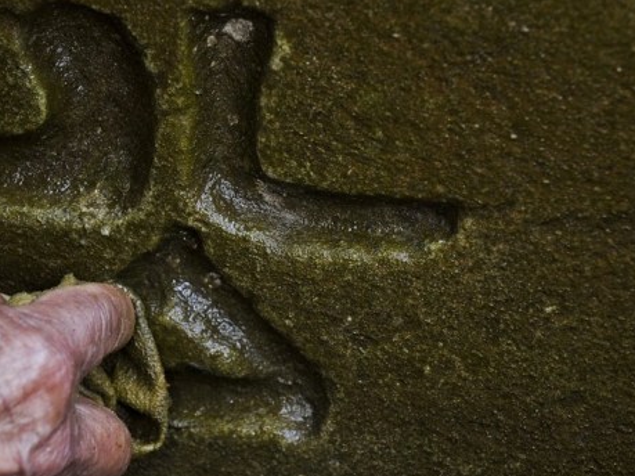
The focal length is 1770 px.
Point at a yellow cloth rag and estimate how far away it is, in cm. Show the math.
Position in the image: (127, 378)
Opposite edges: (67, 276), (163, 442)
Apparent span = sqrt((163 - 67)^2 + (442 - 276)^2) = 192 px
Real span: about 5.8 cm
Distance from the camera = focal length * real span / apparent span = 1770 * 5.8 / 192 = 53.5 cm
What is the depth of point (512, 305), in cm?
50.6
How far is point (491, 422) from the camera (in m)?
0.523
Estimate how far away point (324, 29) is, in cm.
48.3
